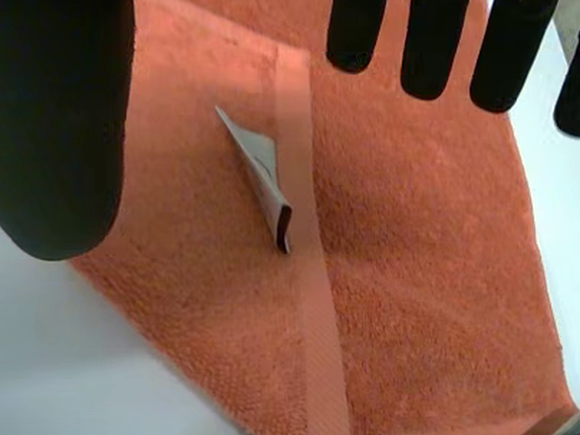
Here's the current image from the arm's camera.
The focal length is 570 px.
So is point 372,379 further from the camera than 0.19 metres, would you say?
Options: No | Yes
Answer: Yes
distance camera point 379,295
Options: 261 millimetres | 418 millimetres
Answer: 261 millimetres
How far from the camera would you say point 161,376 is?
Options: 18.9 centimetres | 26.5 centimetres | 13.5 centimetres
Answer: 18.9 centimetres
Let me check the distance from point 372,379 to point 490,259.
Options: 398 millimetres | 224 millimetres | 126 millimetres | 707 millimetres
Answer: 126 millimetres
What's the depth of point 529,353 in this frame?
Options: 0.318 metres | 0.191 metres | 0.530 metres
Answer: 0.318 metres
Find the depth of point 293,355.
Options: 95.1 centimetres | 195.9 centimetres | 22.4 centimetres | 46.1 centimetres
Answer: 22.4 centimetres
